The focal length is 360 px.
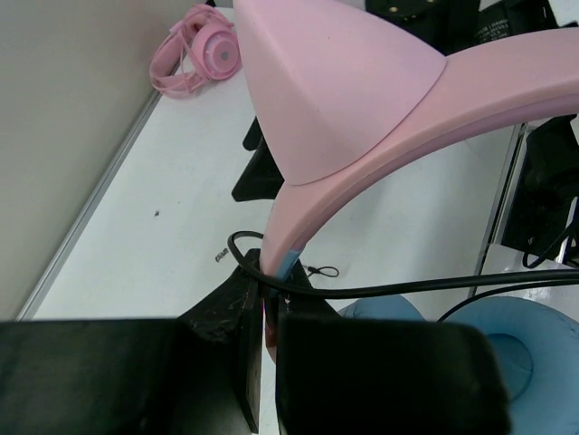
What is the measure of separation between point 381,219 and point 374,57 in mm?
506

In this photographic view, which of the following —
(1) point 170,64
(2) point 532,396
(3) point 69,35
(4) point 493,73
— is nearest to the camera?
(4) point 493,73

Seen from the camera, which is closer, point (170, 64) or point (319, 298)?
point (319, 298)

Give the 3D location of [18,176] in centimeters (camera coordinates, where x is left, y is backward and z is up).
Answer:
(47.1, -61.1, 7.7)

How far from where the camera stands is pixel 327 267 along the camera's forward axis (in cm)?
56.4

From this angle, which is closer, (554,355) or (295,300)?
(295,300)

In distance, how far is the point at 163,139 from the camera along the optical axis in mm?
748

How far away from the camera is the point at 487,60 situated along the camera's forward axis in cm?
8.2

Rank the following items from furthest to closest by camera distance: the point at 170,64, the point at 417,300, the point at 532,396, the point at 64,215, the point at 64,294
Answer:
the point at 170,64 → the point at 64,215 → the point at 64,294 → the point at 417,300 → the point at 532,396

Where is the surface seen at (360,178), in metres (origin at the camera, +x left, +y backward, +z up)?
(-0.018, -0.089, 0.011)

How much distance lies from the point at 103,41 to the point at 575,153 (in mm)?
776

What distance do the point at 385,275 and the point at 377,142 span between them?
481mm

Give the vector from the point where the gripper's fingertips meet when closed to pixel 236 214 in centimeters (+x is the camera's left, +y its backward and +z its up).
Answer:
(8.9, -49.0, 2.8)

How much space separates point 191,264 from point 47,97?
1.257 ft

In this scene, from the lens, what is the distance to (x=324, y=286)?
1.820ft

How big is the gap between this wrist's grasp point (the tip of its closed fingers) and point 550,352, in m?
0.133

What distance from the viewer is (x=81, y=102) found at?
26.52 inches

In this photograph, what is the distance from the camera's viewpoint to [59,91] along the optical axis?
2.057 ft

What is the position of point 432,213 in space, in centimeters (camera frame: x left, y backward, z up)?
(-22.4, -55.4, 1.2)

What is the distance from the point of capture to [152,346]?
3.3 centimetres

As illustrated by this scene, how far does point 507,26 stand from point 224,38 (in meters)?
0.564

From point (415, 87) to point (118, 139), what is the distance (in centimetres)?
81.6

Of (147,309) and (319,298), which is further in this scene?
(147,309)

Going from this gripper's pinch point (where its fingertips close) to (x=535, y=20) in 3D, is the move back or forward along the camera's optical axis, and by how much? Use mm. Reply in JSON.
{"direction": "forward", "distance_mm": 107}

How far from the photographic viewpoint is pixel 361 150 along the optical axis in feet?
0.282

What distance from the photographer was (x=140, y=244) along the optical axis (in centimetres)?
66.7

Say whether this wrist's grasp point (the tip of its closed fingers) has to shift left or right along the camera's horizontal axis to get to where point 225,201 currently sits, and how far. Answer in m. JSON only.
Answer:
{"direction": "left", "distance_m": 0.111}
